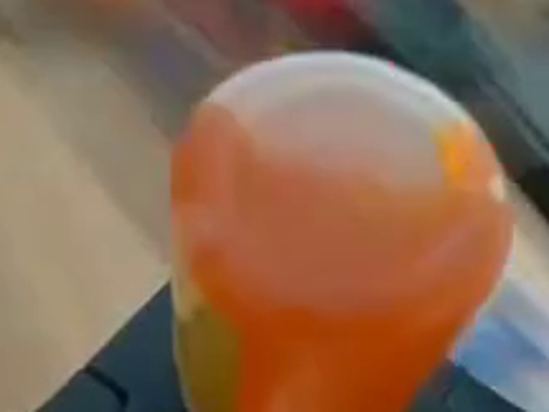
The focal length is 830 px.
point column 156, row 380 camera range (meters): 0.073
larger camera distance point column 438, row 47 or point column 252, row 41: point column 252, row 41
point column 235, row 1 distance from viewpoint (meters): 0.272
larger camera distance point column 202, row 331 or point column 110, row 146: point column 110, row 146
